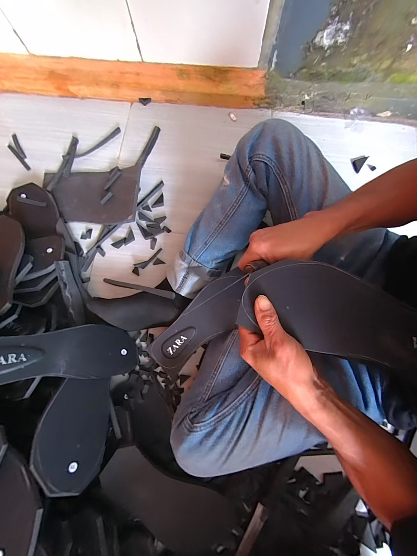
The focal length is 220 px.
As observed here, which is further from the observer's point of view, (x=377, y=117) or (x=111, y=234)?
(x=377, y=117)

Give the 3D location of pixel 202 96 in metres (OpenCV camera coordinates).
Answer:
(-0.017, -0.496, 0.600)

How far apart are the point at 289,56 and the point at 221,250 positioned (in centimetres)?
52.9

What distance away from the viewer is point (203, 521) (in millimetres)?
407

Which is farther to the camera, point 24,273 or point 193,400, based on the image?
point 24,273

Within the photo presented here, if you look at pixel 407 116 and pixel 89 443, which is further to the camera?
pixel 407 116

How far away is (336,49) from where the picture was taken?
1.696 feet

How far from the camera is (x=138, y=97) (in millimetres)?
619

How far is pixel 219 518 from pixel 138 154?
834 mm

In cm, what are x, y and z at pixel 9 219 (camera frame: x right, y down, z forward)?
(-45.1, -13.3, 49.7)

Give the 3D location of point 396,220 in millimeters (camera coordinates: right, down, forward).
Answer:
(256, -78, 298)

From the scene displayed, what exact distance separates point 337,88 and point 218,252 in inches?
22.12

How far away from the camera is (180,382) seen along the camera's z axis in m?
0.472

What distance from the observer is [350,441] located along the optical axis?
8.91 inches

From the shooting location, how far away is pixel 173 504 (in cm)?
39.0

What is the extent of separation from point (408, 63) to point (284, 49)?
300 millimetres

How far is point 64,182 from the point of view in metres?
0.557

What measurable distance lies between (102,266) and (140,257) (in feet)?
0.310

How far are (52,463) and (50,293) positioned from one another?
28.9 centimetres

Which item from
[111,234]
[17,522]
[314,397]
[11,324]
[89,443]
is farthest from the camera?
[111,234]

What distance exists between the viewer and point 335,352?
245 millimetres

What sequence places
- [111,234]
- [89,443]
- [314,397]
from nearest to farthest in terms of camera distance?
[314,397] → [89,443] → [111,234]

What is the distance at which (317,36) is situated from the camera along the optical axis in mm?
499
